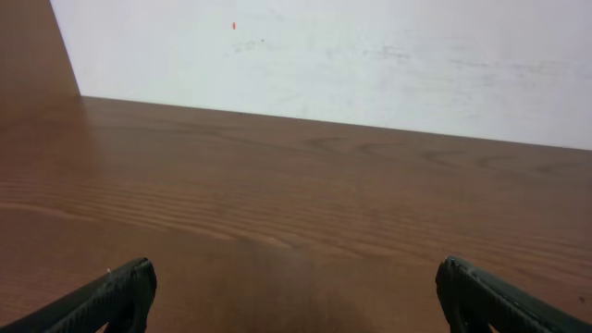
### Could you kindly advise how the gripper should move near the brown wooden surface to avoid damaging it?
Slowly, without scraping it

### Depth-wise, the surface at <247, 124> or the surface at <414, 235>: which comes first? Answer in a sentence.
Checking the surface at <247, 124> against the surface at <414, 235>, the one with less depth is the surface at <414, 235>.

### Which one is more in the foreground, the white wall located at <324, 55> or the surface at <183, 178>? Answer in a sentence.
Of the two, the white wall located at <324, 55> and the surface at <183, 178>, the one nearest the camera is the surface at <183, 178>.

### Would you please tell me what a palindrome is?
A palindrome is a word or phrase that reads the same forwards and backwards.

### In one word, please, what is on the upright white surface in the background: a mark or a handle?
Mark

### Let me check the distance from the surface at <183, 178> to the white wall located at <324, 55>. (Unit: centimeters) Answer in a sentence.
Between the surface at <183, 178> and the white wall located at <324, 55>, the distance is 33.2 cm.

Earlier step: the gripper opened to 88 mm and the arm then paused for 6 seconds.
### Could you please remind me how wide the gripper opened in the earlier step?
The gripper opened to 88 mm.

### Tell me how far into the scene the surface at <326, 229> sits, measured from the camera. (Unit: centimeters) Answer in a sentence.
The range from the camera to the surface at <326, 229> is 34.9 cm.

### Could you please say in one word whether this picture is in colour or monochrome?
Colour

